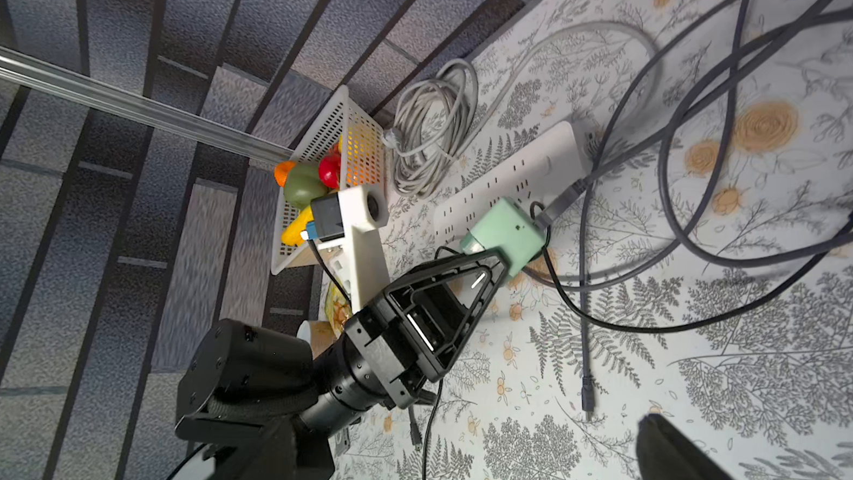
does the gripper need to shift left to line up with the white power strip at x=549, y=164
no
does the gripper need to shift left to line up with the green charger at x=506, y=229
no
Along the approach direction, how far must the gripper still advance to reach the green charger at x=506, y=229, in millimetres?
Approx. 147mm.
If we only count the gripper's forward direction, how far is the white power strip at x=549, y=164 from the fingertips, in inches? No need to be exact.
12in forward.
